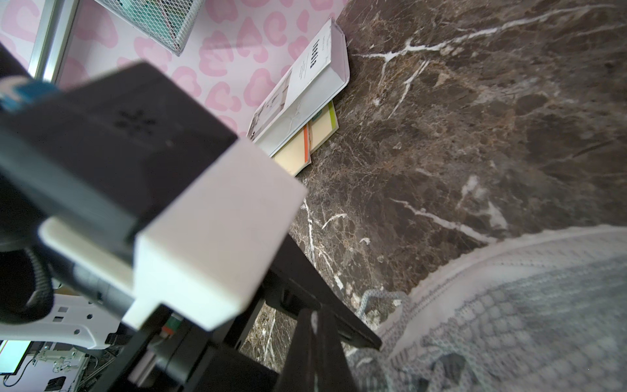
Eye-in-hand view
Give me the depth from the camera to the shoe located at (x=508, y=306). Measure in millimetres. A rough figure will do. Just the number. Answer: 114
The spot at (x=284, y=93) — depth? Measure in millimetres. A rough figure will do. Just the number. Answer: 420
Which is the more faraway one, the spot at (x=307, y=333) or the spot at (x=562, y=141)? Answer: spot at (x=562, y=141)
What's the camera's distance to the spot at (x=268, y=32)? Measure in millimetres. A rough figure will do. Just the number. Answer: 501
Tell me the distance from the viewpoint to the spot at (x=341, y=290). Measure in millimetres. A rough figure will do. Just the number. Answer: 231
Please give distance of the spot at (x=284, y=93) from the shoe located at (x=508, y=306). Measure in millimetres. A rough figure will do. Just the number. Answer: 416
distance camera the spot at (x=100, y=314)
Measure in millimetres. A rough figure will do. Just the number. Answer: 303
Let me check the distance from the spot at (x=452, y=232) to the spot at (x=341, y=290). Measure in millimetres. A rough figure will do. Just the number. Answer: 118
